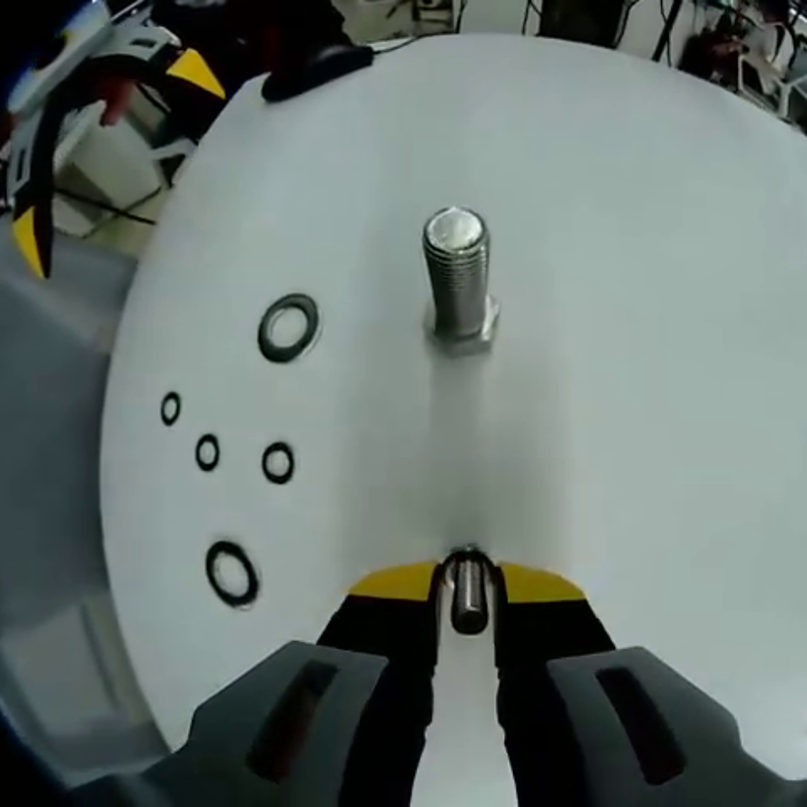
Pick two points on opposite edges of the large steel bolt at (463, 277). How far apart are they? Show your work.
Actual span ≈ 1.7 cm
Opposite edges: (431, 282), (488, 275)
Span in pixels = √((488 − 431)² + (282 − 275)²) = 57 px
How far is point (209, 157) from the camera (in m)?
0.19
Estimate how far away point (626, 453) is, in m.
0.14
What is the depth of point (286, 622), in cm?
13.1
